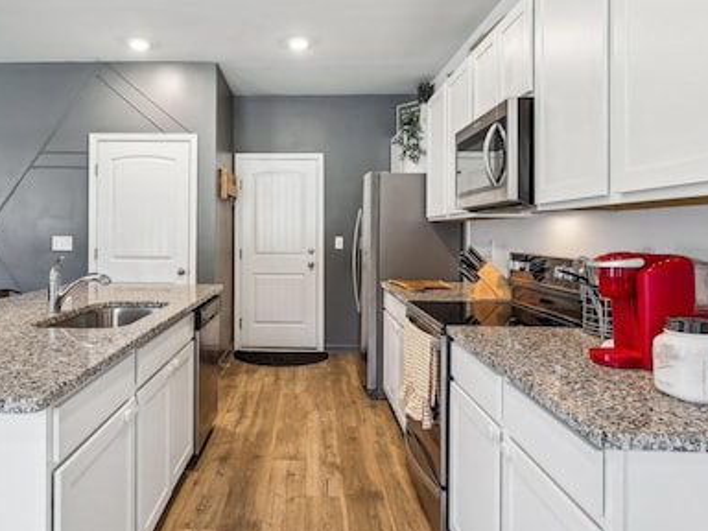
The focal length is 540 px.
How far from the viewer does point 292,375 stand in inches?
181

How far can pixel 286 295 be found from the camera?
5334 mm

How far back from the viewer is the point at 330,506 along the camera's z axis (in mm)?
2505

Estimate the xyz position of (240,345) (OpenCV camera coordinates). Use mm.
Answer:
(-1153, 791, 5333)

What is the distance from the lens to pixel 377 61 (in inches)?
168

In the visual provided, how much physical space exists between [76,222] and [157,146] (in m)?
0.94

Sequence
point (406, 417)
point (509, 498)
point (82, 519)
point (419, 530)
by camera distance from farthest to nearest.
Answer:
point (406, 417) > point (419, 530) > point (509, 498) > point (82, 519)

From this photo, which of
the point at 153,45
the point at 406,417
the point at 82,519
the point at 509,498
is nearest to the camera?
the point at 82,519

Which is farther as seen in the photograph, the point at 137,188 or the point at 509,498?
the point at 137,188

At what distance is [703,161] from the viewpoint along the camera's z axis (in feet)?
4.07

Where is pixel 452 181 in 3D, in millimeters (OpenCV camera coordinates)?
(560, -501, 3227)

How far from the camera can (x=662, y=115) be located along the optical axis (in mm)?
1374

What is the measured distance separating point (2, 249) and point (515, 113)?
411 cm

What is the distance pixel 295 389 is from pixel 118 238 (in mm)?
1901

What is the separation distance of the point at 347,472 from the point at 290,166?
3194mm

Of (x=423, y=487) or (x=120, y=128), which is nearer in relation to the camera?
(x=423, y=487)

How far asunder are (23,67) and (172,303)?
118 inches

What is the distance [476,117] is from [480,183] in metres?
0.44

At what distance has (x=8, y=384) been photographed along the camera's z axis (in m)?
1.16

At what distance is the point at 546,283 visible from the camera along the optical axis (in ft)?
8.96

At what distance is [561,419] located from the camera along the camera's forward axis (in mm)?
1249

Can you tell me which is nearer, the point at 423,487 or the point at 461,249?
the point at 423,487

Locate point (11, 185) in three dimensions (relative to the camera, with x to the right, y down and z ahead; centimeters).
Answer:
(-286, -67, 413)
